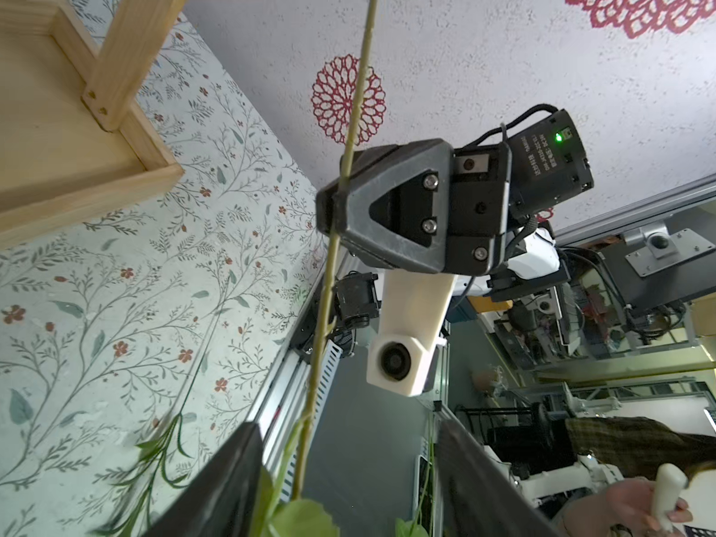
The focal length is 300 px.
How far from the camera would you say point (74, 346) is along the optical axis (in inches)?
12.34

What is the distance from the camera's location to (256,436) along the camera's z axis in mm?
89

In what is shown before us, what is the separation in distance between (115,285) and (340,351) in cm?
38.0

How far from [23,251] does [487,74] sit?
0.718 metres

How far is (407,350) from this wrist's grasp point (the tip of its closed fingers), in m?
0.106

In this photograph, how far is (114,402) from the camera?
0.325 meters

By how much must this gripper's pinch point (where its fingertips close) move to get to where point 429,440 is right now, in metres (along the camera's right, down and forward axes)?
(0.180, 0.357, 0.666)

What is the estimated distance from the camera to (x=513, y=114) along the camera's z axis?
0.589 metres

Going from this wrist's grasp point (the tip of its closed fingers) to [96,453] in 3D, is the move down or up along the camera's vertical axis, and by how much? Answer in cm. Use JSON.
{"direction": "down", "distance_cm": 12.5}

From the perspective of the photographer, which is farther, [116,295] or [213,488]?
[116,295]

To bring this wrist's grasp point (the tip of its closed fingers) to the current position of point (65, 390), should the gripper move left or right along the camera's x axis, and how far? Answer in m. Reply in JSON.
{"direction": "left", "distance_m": 0.293}

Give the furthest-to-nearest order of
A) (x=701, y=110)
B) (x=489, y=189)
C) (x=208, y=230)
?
(x=701, y=110), (x=208, y=230), (x=489, y=189)

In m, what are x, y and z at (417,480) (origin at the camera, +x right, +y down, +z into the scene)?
(0.132, 0.442, 0.671)

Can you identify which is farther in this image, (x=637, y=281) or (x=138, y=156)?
(x=637, y=281)

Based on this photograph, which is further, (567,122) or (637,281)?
(637,281)

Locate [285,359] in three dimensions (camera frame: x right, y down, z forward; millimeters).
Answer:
(-123, 143, 506)

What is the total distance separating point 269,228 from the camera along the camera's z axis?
0.566 metres

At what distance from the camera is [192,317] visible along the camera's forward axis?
0.412 meters

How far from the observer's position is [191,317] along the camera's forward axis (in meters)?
0.411

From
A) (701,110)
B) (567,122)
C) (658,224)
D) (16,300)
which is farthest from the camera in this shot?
(658,224)

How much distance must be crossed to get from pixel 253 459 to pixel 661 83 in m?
0.775

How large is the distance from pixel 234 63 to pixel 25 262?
551mm

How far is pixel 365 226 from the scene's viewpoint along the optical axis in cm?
11.8

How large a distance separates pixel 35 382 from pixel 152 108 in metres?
0.378

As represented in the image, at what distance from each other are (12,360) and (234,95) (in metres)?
0.531

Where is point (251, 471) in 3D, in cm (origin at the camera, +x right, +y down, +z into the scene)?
(-3.0, 5.3, 8.4)

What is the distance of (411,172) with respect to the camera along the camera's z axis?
137mm
